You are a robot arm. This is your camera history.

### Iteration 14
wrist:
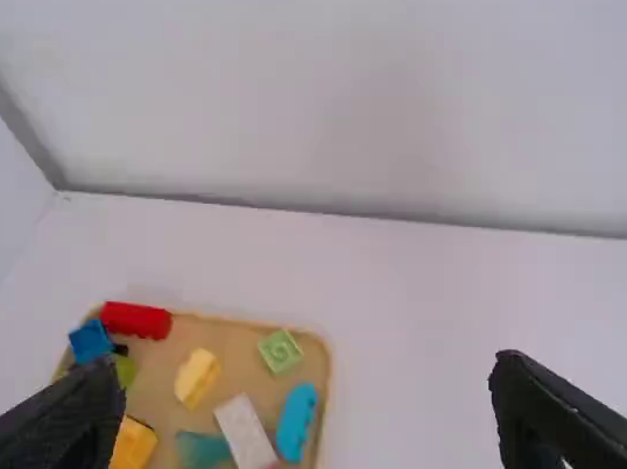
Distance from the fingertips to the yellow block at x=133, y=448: 361 millimeters.

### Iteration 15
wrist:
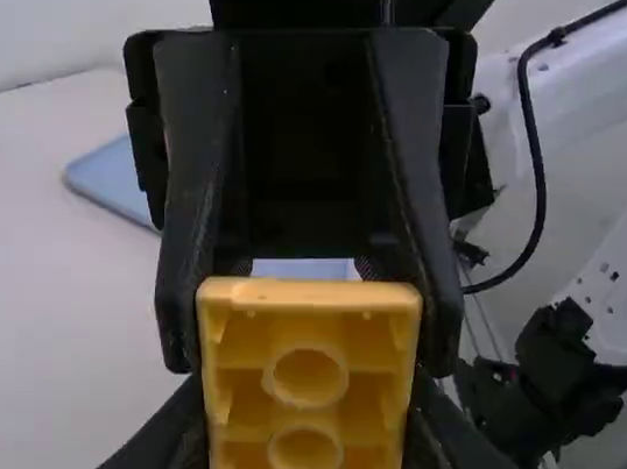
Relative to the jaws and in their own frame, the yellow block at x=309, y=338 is 0 millimeters to the right, 28 millimeters up and 19 millimeters back.
